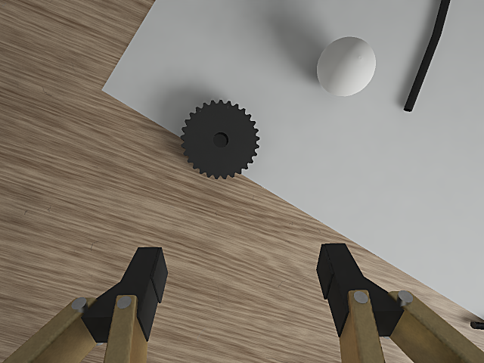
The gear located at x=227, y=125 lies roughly 108 millimeters from the fingertips.
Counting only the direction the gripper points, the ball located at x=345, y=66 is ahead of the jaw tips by 115 millimeters.
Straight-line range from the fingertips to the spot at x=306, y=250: 124 millimeters.
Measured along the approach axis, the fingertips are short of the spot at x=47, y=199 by 80 millimeters.
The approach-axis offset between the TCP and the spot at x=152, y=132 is 113 millimeters.
